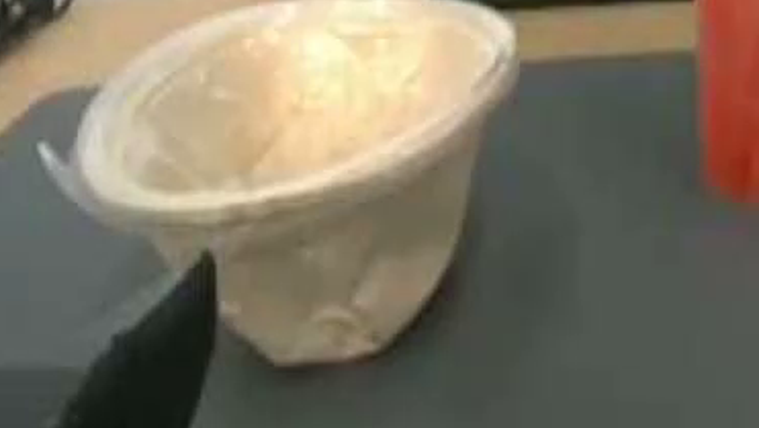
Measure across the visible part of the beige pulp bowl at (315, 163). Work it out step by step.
True size ≈ 13.2 cm
Edges: (101, 90), (463, 214)
Size in the image = √((463 - 101)² + (214 - 90)²) = 383 px
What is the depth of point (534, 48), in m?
0.64
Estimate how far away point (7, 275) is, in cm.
41.9
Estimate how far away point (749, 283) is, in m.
0.38
